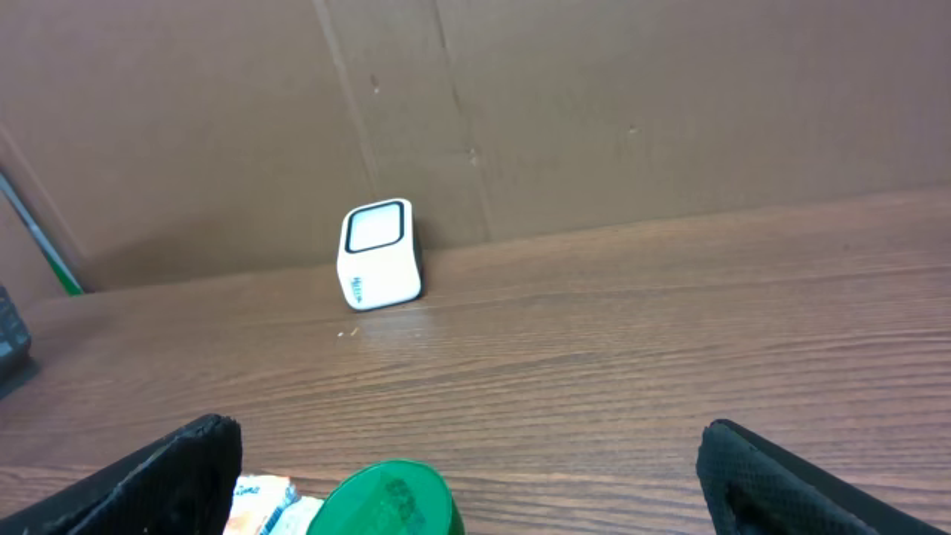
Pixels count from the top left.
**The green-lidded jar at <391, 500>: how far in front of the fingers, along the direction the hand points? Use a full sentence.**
In the pointing direction, the distance still to close between the jaws and the green-lidded jar at <391, 500> is 2.8 inches.

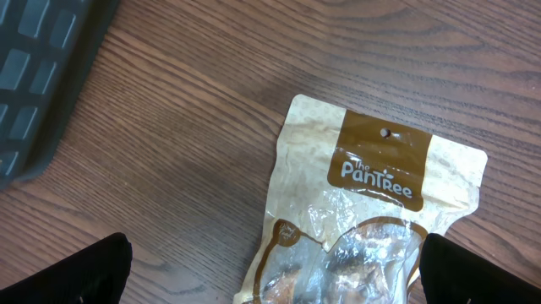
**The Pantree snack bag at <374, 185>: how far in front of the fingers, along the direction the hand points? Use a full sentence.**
In the pointing direction, the distance still to close between the jaws and the Pantree snack bag at <374, 185> is 3.8 inches.

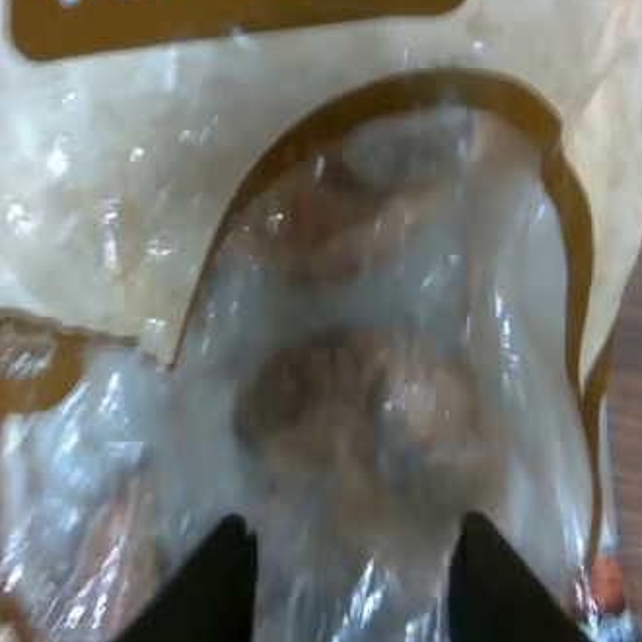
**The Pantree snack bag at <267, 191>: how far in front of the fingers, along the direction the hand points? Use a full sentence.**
In the pointing direction, the distance still to close between the jaws and the Pantree snack bag at <267, 191> is 1.9 inches.

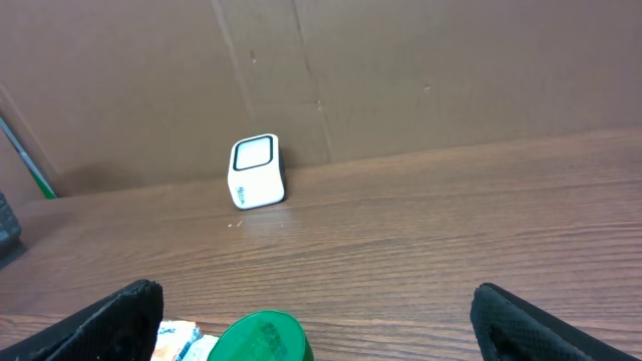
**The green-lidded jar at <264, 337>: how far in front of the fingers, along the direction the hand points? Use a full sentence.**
In the pointing direction, the distance still to close between the jaws and the green-lidded jar at <264, 337> is 2.8 inches.

